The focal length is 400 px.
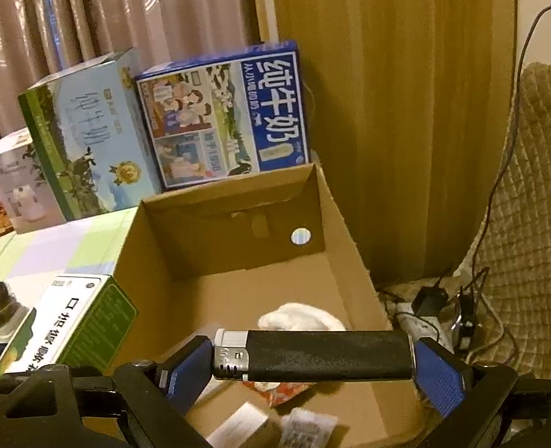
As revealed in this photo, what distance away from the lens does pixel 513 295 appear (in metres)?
0.70

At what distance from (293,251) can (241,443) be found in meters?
0.27

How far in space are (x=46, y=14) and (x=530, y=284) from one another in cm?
176.5

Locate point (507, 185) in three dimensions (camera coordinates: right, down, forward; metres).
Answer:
(0.468, -0.084, 0.718)

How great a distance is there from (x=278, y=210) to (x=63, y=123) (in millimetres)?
417

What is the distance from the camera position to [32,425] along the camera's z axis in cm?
5.8

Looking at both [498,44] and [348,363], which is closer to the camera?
[348,363]

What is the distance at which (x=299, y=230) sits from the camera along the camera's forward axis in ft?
1.63

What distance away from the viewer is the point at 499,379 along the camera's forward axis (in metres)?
0.08

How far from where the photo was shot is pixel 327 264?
1.622 ft

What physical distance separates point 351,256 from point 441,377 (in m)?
0.23

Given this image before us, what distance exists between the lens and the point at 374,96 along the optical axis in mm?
740

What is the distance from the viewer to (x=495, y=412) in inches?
2.55

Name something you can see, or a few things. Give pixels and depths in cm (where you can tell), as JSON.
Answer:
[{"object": "cardboard box", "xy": [235, 209], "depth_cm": 46.5}, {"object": "black lighter", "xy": [315, 355], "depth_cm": 13.1}, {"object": "white cloth", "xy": [299, 317], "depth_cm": 36.4}, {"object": "medicine box", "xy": [68, 327]}]

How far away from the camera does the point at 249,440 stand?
280 millimetres

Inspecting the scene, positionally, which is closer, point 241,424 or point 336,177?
point 241,424

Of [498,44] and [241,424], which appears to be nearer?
[241,424]

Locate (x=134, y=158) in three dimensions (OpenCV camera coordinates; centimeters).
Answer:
(-24.4, -11.4, 65.7)
